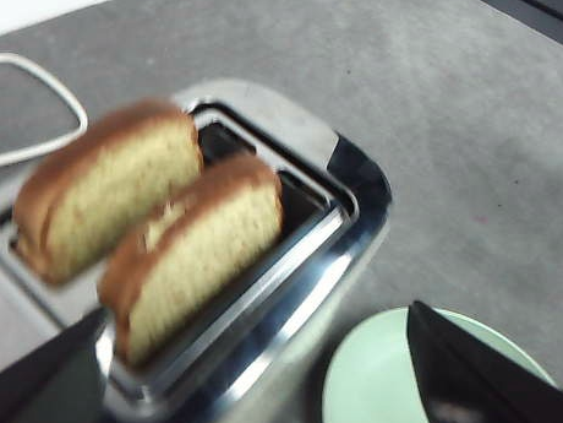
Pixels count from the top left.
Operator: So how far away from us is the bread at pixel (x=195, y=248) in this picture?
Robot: 9.3 inches
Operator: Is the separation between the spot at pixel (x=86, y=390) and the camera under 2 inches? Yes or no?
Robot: No
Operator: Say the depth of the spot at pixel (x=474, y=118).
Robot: 28.7 inches
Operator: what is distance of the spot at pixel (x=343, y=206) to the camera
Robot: 12.3 inches
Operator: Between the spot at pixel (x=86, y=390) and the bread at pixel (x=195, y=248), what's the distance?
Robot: 5.1 inches
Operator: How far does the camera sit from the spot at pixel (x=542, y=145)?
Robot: 28.3 inches
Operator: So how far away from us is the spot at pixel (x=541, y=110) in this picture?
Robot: 30.4 inches
